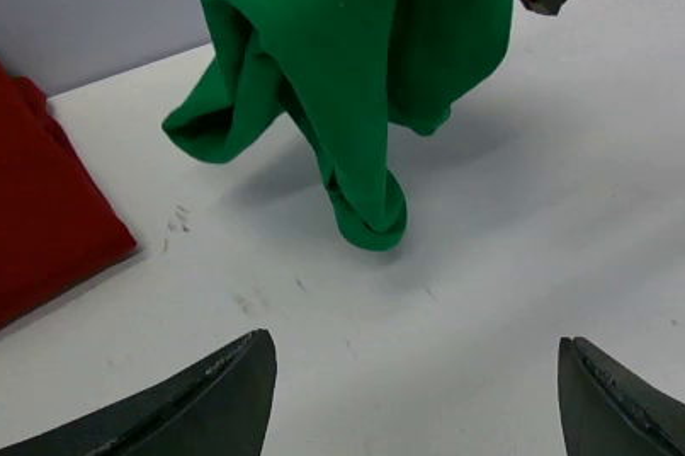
- Can you tell me the distance from the gripper's fingers to the green cloth at [349, 26], in centimeters? Use a full sentence.
- The distance separating the green cloth at [349, 26] from the fingertips is 18.0 centimetres.
